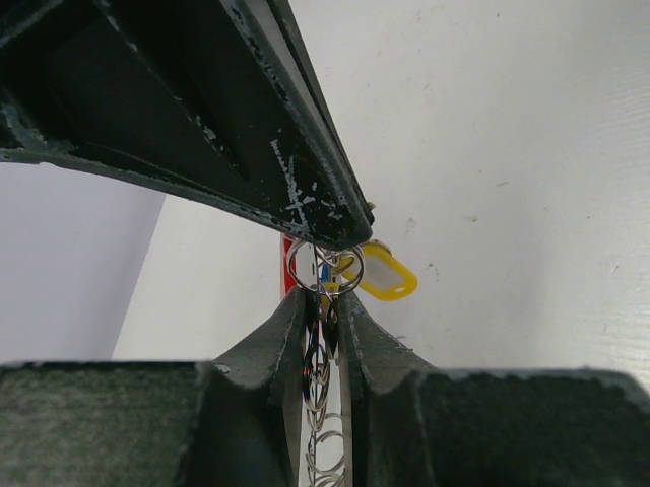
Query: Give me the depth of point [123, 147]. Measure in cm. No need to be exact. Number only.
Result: 10
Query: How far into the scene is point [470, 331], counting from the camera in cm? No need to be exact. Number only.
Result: 25
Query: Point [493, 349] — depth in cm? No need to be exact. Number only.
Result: 23
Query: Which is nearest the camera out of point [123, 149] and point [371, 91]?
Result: point [123, 149]
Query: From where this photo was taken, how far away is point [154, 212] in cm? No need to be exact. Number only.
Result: 65
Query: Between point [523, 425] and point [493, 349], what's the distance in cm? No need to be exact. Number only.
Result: 23
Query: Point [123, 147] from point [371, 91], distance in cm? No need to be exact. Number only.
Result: 33
